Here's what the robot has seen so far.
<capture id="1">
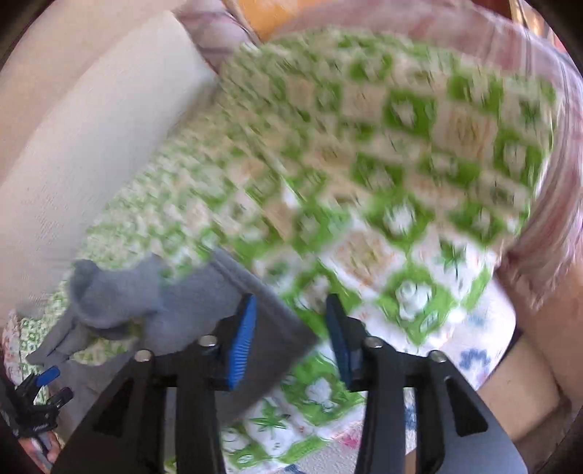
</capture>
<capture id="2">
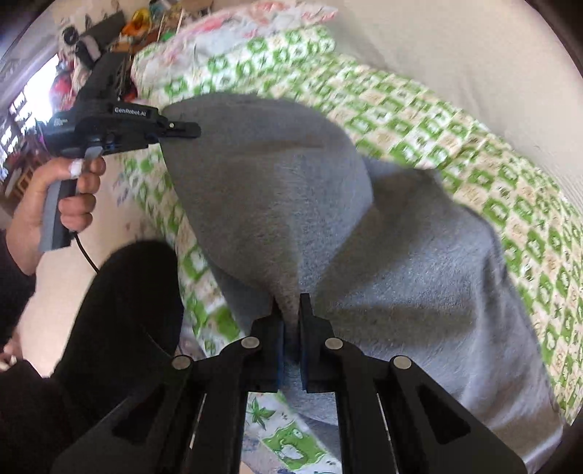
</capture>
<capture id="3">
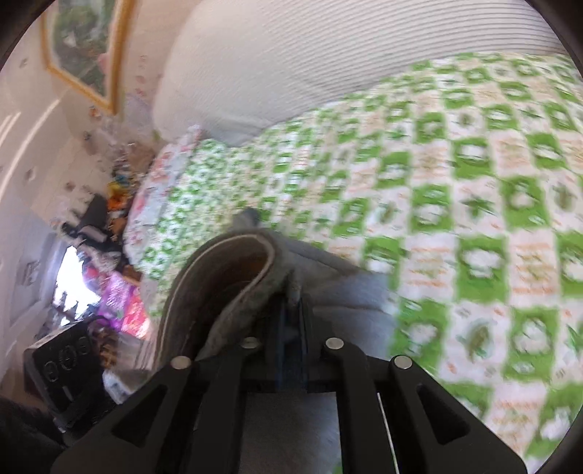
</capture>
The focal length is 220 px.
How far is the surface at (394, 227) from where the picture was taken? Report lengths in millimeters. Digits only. 165
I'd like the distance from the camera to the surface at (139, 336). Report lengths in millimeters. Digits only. 1816
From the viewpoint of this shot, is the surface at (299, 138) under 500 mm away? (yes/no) yes
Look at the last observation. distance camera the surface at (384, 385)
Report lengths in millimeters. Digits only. 62
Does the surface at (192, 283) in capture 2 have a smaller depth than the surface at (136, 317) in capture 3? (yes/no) yes
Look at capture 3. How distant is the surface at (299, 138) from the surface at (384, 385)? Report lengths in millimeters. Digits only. 397
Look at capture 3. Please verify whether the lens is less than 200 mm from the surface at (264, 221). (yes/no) no
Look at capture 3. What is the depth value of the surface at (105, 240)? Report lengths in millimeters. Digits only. 1760
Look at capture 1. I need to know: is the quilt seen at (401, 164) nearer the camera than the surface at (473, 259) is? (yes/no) no
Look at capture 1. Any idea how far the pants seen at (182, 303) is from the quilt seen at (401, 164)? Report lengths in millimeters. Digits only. 230
